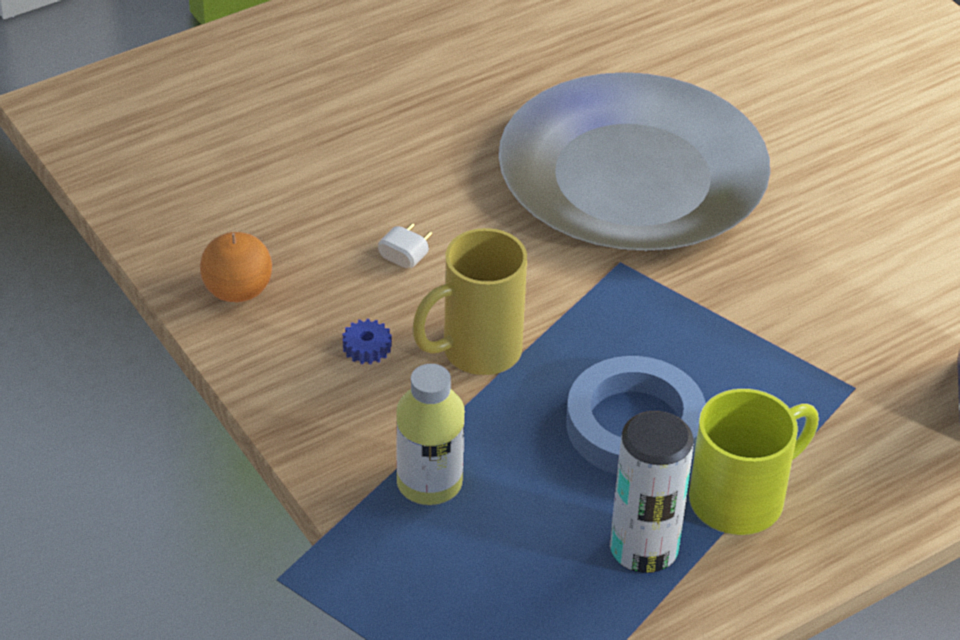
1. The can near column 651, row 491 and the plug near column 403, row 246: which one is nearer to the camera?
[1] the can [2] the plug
1
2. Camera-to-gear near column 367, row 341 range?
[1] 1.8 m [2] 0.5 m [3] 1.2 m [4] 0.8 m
1
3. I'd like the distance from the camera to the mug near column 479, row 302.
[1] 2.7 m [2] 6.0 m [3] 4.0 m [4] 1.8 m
4
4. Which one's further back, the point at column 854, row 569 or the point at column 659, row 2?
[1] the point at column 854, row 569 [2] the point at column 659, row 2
2
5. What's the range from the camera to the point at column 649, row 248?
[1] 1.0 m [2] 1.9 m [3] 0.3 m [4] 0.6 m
2
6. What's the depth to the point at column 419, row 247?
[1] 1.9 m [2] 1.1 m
1
